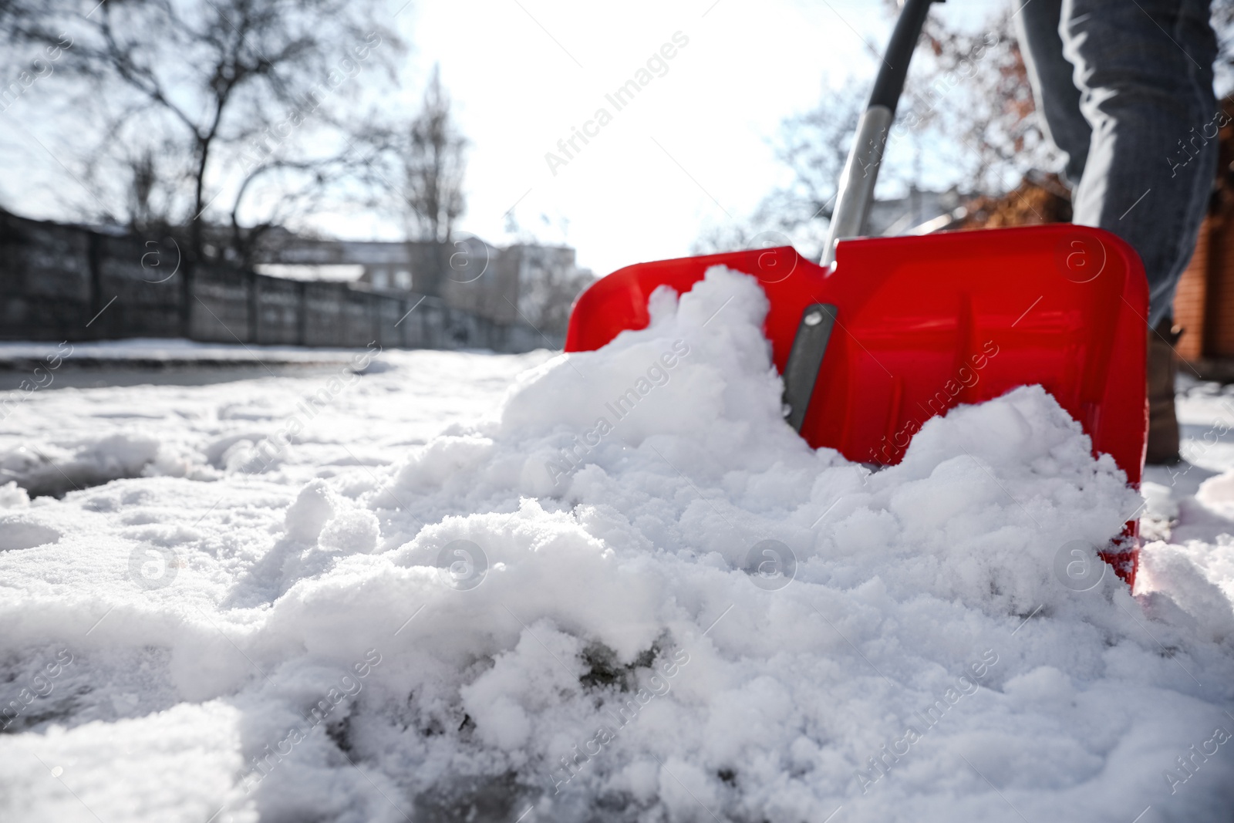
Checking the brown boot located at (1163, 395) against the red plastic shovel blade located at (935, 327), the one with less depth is the red plastic shovel blade.
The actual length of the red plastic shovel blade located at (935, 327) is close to 460 millimeters.
